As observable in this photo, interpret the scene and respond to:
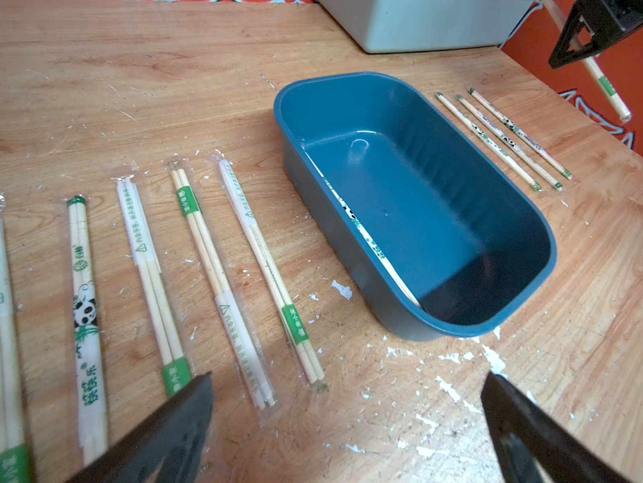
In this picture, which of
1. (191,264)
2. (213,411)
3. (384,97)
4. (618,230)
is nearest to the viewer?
(213,411)

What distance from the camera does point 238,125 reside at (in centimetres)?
29.8

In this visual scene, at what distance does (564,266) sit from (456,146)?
17.5cm

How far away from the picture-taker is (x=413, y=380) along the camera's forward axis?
0.195 m

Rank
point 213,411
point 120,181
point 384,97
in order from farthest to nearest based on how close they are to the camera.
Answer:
point 384,97, point 120,181, point 213,411

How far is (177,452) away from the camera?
3.49 inches

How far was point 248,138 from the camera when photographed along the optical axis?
0.955ft

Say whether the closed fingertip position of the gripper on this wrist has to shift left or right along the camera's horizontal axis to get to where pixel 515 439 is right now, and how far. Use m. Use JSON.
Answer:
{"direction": "right", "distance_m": 0.044}

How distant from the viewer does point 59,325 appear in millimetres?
183

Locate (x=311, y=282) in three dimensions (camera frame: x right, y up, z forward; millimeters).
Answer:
(-7, -31, 221)

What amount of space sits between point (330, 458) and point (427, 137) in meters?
0.276

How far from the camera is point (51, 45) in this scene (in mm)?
315

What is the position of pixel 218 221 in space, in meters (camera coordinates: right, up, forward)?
(-0.086, 0.016, 0.236)

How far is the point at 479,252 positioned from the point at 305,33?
40.9 cm

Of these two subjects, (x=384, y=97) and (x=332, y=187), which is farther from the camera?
(x=384, y=97)

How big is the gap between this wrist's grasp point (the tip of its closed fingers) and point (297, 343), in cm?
10.1

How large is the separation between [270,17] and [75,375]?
497 millimetres

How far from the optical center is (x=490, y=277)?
0.242 metres

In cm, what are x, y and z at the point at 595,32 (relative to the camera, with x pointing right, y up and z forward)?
(32.7, 23.3, 28.7)

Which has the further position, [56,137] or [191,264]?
[56,137]

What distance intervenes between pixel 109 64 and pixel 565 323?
53.7 centimetres

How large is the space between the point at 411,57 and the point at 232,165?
15.19 inches

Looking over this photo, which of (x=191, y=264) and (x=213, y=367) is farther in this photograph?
(x=191, y=264)

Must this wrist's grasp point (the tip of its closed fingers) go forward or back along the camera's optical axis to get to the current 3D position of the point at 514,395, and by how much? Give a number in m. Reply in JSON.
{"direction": "back", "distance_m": 0.020}

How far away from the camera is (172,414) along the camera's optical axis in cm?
8.3

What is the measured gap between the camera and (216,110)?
30.5 cm

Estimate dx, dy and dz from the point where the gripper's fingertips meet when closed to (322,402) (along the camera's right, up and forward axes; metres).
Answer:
(-0.007, -0.051, 0.085)
